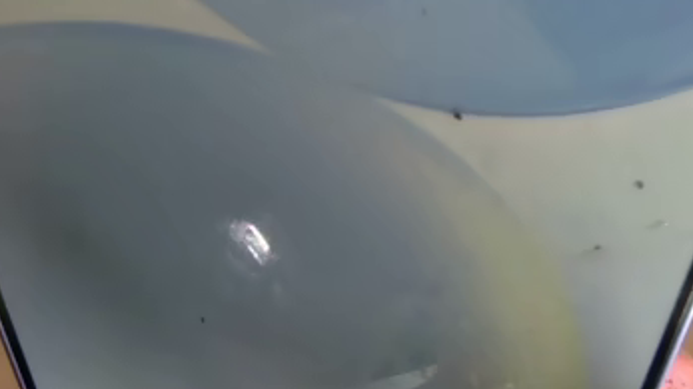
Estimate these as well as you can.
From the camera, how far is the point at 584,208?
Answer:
61 millimeters
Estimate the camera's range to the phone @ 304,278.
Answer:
66 millimeters
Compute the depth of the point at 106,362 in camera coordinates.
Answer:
71 millimeters
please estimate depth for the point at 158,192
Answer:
62 millimeters
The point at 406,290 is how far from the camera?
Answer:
66 millimeters
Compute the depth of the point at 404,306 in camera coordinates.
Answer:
67 millimeters
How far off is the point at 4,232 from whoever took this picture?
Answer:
64 millimeters
